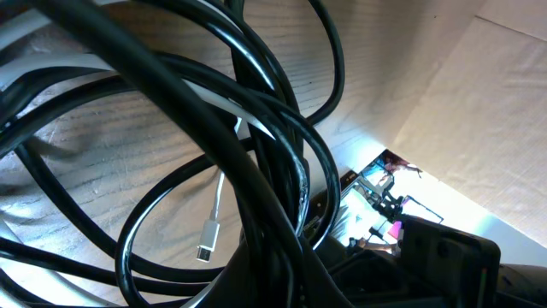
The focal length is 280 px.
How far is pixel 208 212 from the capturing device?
0.209 meters

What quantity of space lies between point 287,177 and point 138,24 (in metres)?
0.072

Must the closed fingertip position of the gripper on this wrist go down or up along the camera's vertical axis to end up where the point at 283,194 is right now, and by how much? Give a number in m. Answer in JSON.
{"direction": "up", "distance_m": 0.021}

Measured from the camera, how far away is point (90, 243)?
13.3 centimetres

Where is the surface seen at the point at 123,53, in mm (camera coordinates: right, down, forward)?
(-27, -18, 48)

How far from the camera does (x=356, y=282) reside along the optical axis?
168mm

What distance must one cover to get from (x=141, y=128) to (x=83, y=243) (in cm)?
6.4

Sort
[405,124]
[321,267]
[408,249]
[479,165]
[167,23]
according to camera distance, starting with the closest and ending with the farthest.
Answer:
1. [321,267]
2. [167,23]
3. [408,249]
4. [479,165]
5. [405,124]

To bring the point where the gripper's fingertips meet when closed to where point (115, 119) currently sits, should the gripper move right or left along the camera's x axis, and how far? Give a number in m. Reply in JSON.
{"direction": "left", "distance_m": 0.060}

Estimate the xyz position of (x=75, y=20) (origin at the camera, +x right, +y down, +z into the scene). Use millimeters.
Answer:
(-33, -22, 45)

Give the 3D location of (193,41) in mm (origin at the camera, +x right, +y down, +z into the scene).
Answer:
(-33, -46, 113)

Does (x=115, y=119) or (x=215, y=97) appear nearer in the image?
(x=215, y=97)

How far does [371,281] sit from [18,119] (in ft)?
0.588

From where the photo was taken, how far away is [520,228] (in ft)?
2.430

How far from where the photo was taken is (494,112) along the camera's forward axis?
2.307ft

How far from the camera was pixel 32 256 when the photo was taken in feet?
0.349

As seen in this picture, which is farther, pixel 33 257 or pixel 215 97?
pixel 33 257

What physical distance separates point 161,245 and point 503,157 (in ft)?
2.821

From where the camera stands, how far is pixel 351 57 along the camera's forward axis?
0.805 ft

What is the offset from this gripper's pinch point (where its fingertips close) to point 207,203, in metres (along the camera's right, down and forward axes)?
(-0.048, 0.001, 0.103)

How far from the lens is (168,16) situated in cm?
9.9

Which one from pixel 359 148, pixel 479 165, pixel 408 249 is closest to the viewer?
pixel 408 249

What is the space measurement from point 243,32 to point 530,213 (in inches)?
37.06

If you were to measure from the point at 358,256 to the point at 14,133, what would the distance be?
174mm

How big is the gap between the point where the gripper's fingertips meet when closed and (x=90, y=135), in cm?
7.9

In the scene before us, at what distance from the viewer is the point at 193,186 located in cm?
17.2

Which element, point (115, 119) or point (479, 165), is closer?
point (115, 119)
